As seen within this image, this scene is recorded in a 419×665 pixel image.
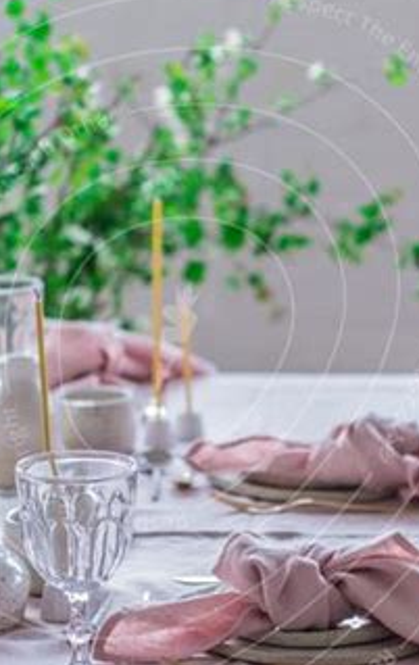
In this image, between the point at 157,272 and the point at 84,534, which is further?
the point at 157,272

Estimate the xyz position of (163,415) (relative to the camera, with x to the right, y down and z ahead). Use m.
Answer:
(-0.05, 0.08, 2.20)

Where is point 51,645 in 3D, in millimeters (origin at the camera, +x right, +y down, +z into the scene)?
(-114, 224, 1596)

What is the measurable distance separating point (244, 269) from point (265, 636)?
1.85 m

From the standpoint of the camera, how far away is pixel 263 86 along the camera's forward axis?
11.1 feet

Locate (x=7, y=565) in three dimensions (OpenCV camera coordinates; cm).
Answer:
(-15, 17, 161)

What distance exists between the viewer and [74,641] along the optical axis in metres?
1.50

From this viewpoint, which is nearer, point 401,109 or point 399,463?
point 399,463

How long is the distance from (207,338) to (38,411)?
1.41 meters

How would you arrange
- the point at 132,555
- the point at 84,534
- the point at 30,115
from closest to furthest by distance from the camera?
1. the point at 84,534
2. the point at 132,555
3. the point at 30,115

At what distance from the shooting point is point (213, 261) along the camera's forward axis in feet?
11.2

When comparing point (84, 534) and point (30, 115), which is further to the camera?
point (30, 115)

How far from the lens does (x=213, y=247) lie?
3376mm

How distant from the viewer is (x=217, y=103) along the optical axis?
3.29m

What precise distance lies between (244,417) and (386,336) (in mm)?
1082

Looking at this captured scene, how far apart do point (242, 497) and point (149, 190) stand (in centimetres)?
117

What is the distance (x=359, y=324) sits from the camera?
11.2 feet

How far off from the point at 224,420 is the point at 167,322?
103cm

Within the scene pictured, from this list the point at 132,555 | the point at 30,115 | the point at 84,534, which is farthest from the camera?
the point at 30,115

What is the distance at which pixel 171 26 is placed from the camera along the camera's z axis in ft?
11.1

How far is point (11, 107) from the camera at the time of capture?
294 cm

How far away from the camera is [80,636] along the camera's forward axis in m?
1.50

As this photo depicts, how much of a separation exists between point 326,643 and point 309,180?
1.87 meters
